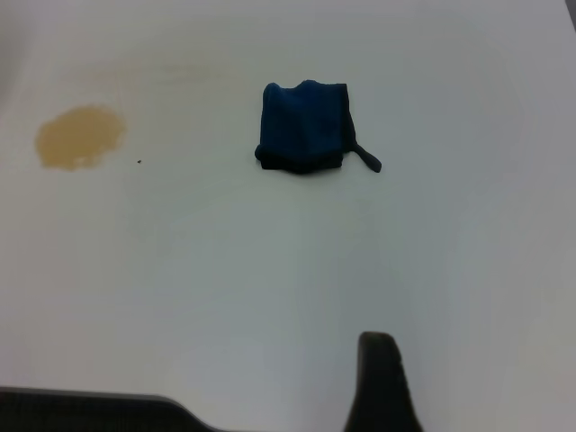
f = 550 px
distance the spot at pixel [154, 358] and the spot at pixel [343, 74]
(Unit: centimeters) Tell me briefly.
Estimated: 39.9 centimeters.
Can you tell how far the spot at pixel [389, 80] is from the camera? (Unit: centimeters) Tell me briefly.
About 66.2 centimeters from the camera.
How much distance separates the camera from the spot at pixel [343, 74]? (Unit: centimeters) Tell me briefly.
66.8 centimeters or so.
The spot at pixel [384, 358] or the spot at pixel [48, 406], farther from camera? Tell me briefly.
It would be the spot at pixel [48, 406].
Out of the spot at pixel [154, 358] and the spot at pixel [144, 208], which is closer in? Tell me briefly.
the spot at pixel [154, 358]
I want to know how far the spot at pixel [166, 344] is from the camera. (Unit: centimeters) Tell me briefly.
Its depth is about 48.5 centimeters.
